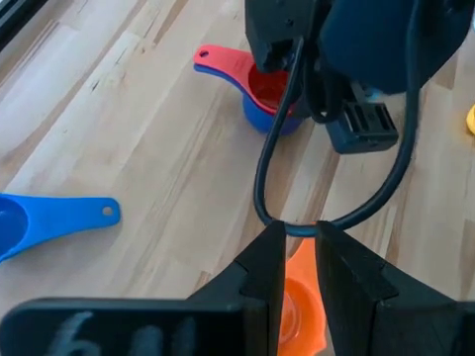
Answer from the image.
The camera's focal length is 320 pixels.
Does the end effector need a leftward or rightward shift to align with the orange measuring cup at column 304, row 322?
right
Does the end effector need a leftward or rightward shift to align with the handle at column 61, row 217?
left
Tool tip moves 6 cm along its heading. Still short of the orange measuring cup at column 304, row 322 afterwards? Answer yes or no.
yes
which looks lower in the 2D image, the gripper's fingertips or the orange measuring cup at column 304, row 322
the orange measuring cup at column 304, row 322
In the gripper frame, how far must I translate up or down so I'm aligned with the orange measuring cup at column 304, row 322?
down by 17.7 cm
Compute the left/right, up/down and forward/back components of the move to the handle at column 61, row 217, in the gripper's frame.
left by 20.8 cm, down by 7.7 cm and forward by 16.9 cm
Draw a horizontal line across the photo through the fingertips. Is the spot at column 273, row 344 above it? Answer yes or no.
no
